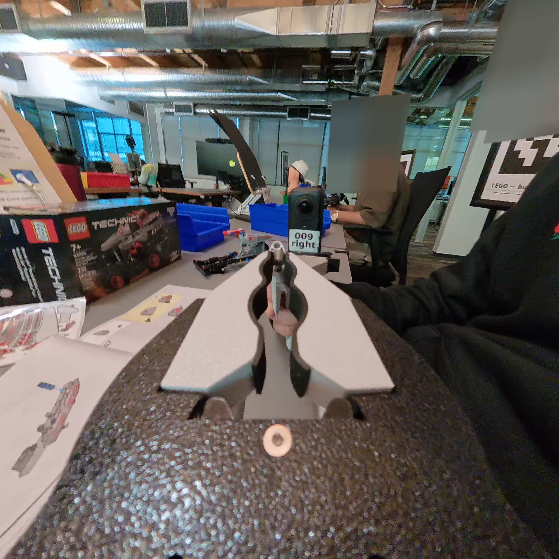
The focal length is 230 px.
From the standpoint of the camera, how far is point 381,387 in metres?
0.064

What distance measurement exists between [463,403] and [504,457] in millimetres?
44

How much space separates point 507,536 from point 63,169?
782 millimetres

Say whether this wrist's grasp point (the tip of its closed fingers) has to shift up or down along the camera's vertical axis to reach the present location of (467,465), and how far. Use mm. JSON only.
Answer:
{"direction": "down", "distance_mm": 54}

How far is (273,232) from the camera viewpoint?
3.127 feet

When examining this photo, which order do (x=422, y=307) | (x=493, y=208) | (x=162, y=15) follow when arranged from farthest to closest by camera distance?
1. (x=162, y=15)
2. (x=493, y=208)
3. (x=422, y=307)

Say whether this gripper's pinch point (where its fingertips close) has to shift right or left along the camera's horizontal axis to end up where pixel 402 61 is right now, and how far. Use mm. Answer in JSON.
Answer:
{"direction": "right", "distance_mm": 1633}

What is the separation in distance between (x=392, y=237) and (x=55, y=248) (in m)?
1.290

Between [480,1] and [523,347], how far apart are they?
4659 millimetres

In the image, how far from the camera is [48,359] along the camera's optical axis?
22.9cm

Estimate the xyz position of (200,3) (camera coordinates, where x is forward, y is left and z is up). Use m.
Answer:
(3.431, 1.161, 4.040)

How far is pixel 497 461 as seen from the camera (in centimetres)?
17.2

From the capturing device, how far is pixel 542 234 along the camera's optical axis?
0.241 meters

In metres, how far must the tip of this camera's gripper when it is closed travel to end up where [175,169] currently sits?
5.262

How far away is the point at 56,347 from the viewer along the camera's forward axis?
0.240 meters

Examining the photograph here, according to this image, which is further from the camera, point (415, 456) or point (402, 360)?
point (402, 360)

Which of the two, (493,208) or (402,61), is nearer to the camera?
(493,208)

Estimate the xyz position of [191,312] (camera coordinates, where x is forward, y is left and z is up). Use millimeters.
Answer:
(90, 34, -13)

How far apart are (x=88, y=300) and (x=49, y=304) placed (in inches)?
1.74

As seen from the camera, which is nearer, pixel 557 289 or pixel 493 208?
pixel 557 289

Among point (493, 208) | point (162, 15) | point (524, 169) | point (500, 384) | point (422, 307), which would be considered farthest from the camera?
point (162, 15)

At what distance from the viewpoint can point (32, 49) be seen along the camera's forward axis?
12.539 ft

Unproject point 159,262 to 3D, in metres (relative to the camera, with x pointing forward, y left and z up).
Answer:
(0.517, 0.264, 0.038)

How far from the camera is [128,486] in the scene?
0.143 feet

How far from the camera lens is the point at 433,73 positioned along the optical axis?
11.856 feet

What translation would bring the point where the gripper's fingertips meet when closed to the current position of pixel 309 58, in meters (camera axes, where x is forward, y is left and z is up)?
(4.420, -0.593, 4.296)

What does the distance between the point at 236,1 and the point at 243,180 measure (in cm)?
239.5
